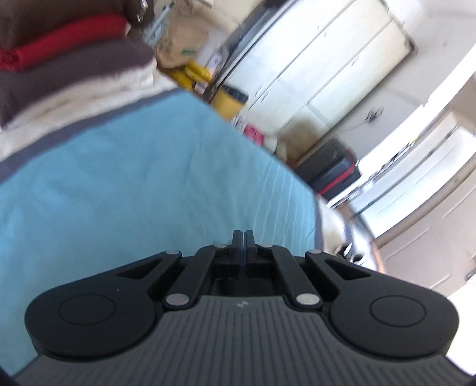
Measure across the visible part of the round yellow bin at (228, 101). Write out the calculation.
Physical size ≈ 20.5 cm
Opposite edges: (215, 94), (240, 110)
Size in the image = √((240 - 215)² + (110 - 94)²) = 30 px
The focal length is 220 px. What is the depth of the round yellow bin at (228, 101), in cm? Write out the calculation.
Depth = focal length · physical size / size in the image = 220 · 20.5 / 30 = 150.3 cm
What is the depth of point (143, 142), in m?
0.345
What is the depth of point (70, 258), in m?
0.167
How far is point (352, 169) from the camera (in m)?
1.217
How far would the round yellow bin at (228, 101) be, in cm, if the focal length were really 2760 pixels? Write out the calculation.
Depth = focal length · physical size / size in the image = 2760 · 20.5 / 30 = 1886.0 cm
